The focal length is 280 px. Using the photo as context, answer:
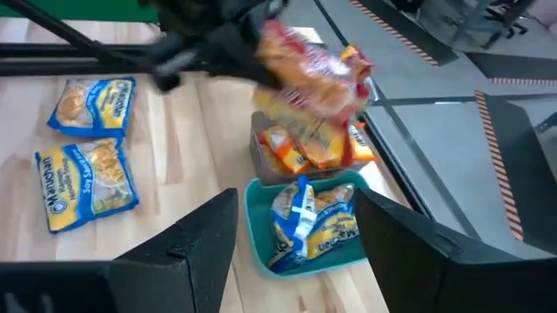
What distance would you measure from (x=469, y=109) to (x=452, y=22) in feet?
4.750

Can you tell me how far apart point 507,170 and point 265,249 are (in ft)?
7.324

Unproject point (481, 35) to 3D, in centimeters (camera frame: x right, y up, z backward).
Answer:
(228.1, 136.3, -317.6)

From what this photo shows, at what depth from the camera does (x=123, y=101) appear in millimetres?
503

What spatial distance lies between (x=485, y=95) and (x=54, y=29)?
9.890 ft

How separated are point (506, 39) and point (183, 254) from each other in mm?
4478

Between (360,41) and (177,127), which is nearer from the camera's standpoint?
(177,127)

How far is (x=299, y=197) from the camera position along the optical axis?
1.230 ft

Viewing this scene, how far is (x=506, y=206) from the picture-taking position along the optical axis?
1772mm

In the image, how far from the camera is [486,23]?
3020 millimetres

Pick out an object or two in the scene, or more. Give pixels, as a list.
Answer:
- clear bin (257, 143)

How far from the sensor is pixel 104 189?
15.80 inches

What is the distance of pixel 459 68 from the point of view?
2694mm

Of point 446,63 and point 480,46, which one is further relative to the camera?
point 480,46

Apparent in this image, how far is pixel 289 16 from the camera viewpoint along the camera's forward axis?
2594mm

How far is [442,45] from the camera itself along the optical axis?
290.3cm

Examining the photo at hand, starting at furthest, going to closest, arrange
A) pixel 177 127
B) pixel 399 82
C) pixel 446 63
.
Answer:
pixel 446 63 > pixel 399 82 > pixel 177 127

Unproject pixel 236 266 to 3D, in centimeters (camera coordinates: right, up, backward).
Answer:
(-6.1, -16.0, -41.5)
